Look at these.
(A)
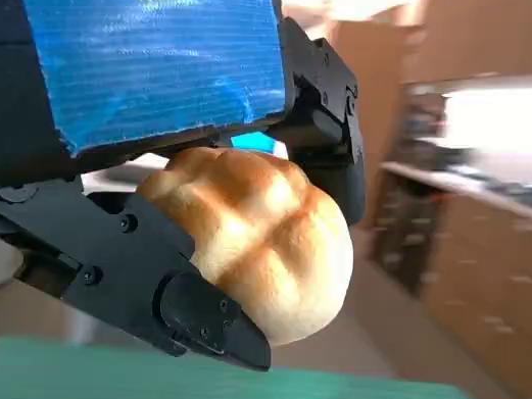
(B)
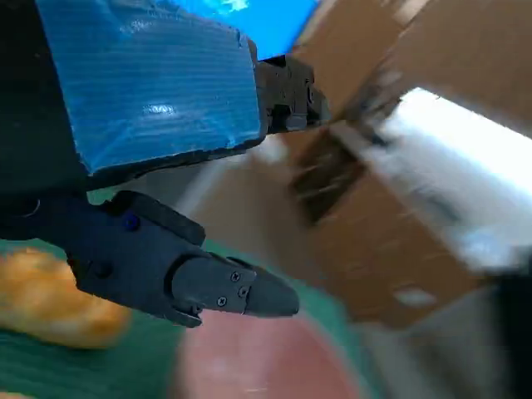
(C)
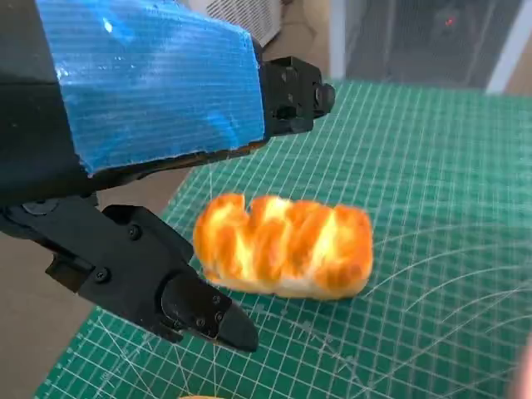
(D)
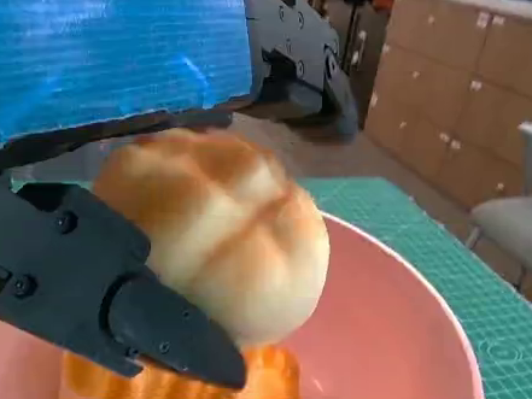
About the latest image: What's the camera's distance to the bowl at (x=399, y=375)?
0.22 meters.
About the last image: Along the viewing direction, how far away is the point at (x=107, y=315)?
0.09 meters.
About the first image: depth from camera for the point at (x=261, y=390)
0.47 meters.
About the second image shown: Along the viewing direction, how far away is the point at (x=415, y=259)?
2.00 meters.
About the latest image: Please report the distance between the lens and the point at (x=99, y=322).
0.09 meters.
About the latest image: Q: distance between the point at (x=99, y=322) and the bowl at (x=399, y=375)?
0.17 meters.
